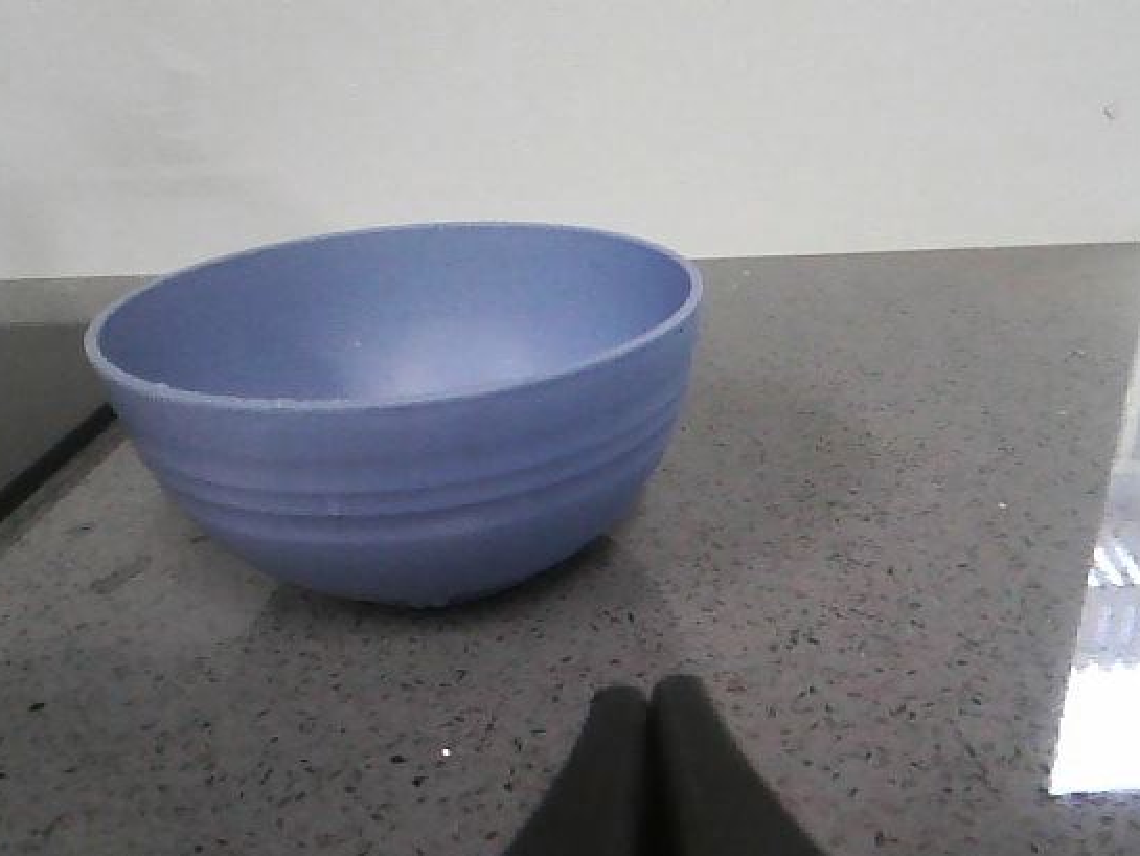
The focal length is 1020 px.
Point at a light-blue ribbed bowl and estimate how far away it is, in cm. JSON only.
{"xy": [406, 400], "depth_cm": 19.7}
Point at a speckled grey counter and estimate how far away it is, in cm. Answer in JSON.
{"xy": [919, 545], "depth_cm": 28.5}
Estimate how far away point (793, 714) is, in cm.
22.3
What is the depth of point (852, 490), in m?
0.314
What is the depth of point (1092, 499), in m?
0.307
